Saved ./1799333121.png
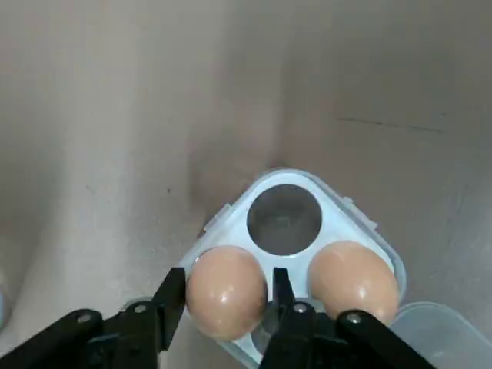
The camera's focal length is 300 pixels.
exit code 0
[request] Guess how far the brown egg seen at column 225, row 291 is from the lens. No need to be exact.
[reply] About 13 centimeters
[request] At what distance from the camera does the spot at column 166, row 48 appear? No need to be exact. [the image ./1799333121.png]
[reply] About 18 centimeters
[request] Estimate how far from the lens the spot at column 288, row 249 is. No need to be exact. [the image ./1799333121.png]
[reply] About 18 centimeters
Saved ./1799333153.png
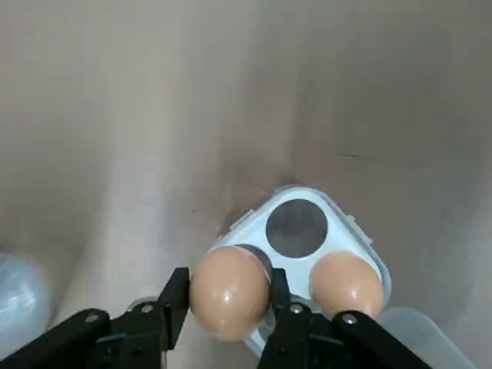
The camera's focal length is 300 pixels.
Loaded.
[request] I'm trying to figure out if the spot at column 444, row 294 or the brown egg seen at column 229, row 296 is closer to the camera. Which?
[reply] The brown egg seen at column 229, row 296
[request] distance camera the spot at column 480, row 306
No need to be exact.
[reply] About 23 centimeters
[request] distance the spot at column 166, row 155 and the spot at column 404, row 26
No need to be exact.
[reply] About 19 centimeters
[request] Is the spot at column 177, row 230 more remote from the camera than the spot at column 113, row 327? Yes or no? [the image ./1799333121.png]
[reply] Yes
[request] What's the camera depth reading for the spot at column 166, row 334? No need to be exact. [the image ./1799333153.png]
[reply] About 11 centimeters
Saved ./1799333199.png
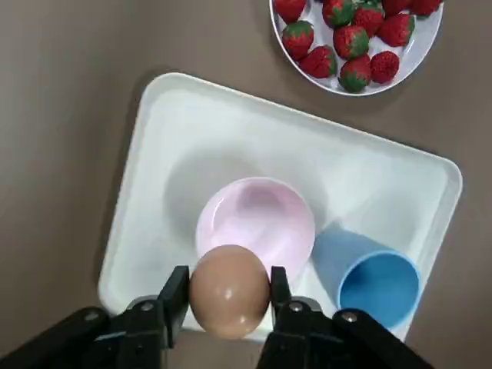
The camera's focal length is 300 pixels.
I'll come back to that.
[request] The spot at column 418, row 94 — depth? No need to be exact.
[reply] About 34 centimeters
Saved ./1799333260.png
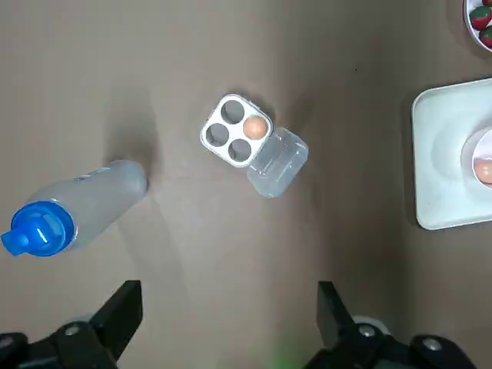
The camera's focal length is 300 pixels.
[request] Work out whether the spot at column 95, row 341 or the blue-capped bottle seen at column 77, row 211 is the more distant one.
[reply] The blue-capped bottle seen at column 77, row 211
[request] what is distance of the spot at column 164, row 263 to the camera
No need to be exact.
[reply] About 60 centimeters
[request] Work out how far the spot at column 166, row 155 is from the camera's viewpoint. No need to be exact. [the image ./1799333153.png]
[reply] About 22 centimeters
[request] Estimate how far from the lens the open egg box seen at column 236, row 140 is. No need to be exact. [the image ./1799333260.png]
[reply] About 52 centimeters
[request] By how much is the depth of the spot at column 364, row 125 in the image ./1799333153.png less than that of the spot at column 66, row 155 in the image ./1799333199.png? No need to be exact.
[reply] 9 centimeters
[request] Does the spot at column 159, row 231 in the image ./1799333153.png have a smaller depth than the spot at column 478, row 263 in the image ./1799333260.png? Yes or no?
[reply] Yes
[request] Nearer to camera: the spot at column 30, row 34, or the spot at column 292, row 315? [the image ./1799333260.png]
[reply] The spot at column 30, row 34
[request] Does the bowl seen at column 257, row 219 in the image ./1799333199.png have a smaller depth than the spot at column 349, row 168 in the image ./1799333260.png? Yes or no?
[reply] Yes
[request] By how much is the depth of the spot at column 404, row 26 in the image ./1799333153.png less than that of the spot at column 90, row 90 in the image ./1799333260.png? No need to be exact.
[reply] 32 centimeters
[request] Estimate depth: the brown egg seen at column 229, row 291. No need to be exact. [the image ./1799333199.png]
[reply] About 13 centimeters
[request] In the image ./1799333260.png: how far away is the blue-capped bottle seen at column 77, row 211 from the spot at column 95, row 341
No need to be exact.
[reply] About 30 centimeters
